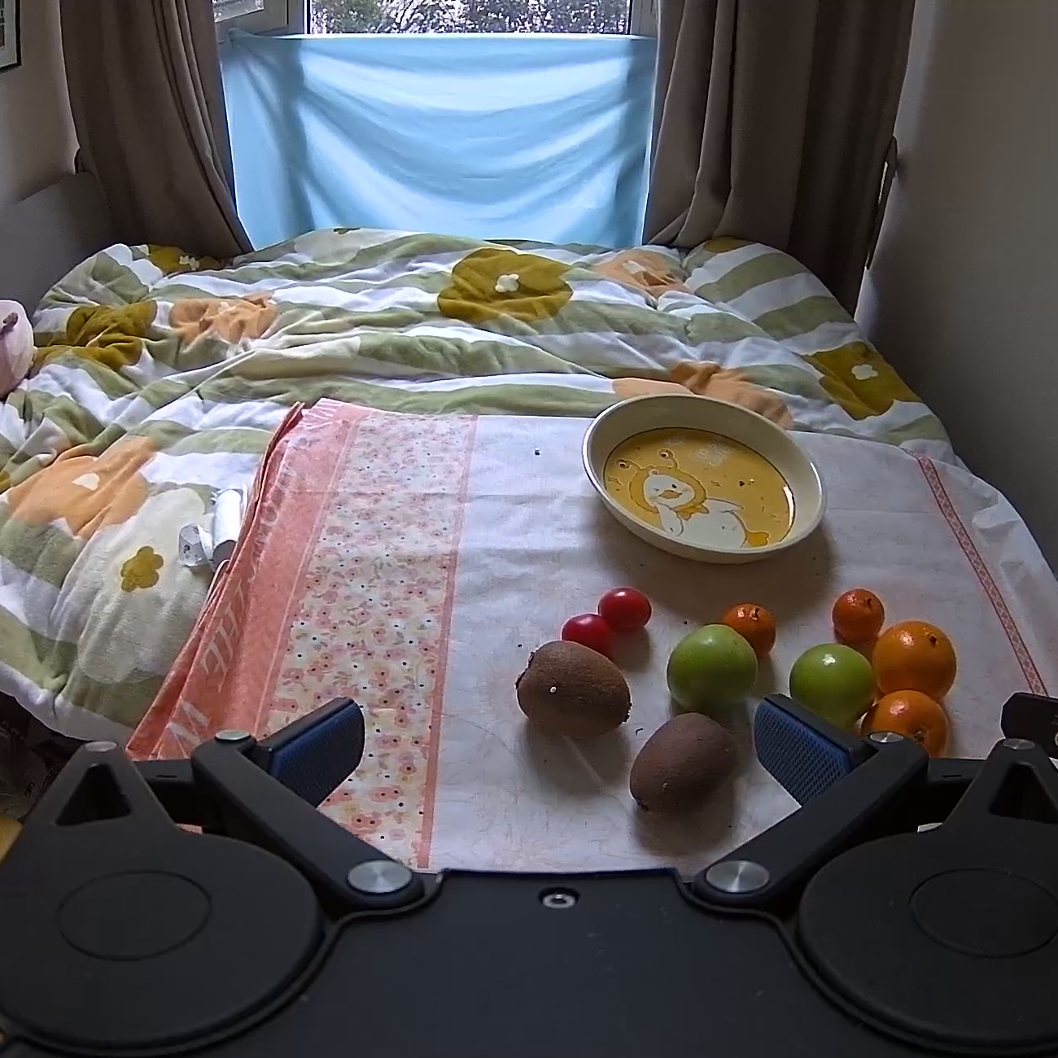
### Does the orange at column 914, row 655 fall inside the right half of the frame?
yes

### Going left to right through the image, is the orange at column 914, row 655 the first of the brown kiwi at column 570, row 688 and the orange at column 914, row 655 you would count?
no

